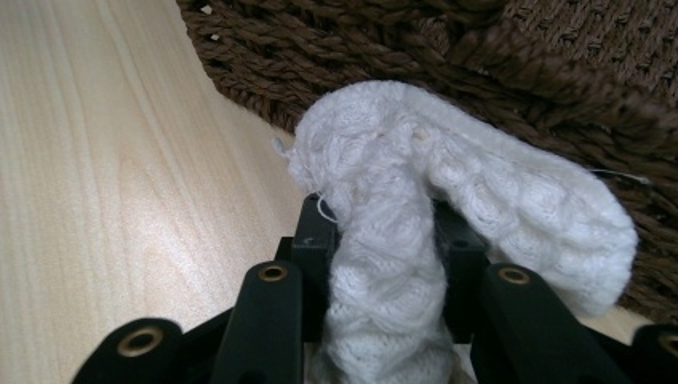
Question: How much more remote from the camera is the point at <101, 293> than the white knitted cloth seen at <446, 175>?
Answer: approx. 1.3 inches

Question: depth from camera for the table seen at <96, 160>
Answer: approx. 5.1 inches

Question: distance from camera to the point at <298, 152>?
Answer: approx. 3.7 inches

Question: How far is the point at <480, 271> from me, looking through this camera?
Answer: approx. 2.8 inches

Question: Let me know the depth of the point at <494, 159>.
Answer: approx. 3.2 inches

Question: For the log: distance between the table seen at <96, 160> and the white knitted cloth seen at <446, 175>?
Answer: approx. 5.0 inches

Question: what is distance of the point at <554, 191> to the camera
Answer: approx. 3.0 inches

Question: what depth is the point at <555, 263> at
Answer: approx. 3.1 inches

